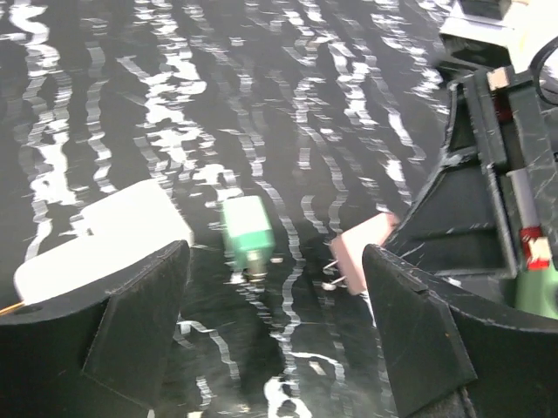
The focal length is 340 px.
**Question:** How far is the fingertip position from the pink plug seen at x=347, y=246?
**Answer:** 89 mm.

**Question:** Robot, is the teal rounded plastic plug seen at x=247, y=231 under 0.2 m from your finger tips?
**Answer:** Yes

